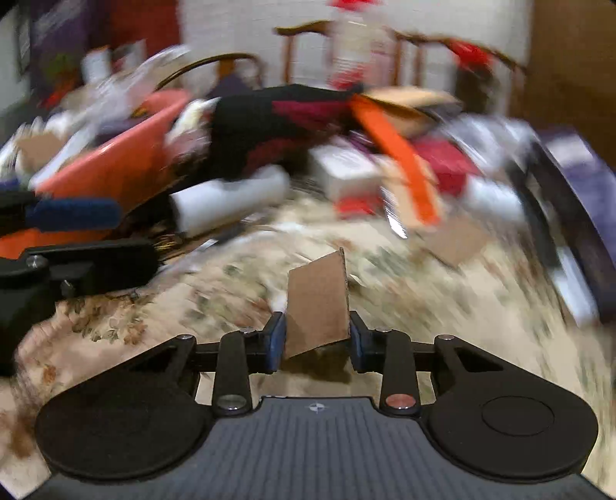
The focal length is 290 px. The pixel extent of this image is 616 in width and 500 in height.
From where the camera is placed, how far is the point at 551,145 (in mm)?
203

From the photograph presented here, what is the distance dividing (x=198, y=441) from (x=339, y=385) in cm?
11.7

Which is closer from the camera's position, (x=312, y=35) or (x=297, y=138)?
(x=297, y=138)

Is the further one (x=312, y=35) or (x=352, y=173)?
(x=312, y=35)

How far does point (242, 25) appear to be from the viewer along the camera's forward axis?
1.105 m

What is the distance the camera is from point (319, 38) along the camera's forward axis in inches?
41.50

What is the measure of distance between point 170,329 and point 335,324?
0.119m

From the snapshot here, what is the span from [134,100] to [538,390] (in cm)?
41.2

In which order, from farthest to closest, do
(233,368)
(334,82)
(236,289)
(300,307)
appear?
(334,82)
(236,289)
(300,307)
(233,368)

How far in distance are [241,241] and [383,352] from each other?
17.4 centimetres

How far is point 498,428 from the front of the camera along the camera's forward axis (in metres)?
0.041

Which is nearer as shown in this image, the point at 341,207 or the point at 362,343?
the point at 362,343

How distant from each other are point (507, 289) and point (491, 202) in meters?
0.096

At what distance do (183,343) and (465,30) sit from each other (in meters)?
1.414

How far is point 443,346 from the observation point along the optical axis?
8.0 cm

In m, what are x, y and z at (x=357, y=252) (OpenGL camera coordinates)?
(0.032, -0.002, -0.228)

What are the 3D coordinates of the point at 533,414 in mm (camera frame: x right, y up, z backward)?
(47, -36, -42)

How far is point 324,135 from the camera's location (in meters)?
0.306

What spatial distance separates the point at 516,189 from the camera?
238mm

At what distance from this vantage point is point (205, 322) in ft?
0.581

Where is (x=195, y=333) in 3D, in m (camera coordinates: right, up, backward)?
(-0.079, -0.054, -0.170)

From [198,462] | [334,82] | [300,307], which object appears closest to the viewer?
[198,462]

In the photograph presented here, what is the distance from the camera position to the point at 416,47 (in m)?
0.820
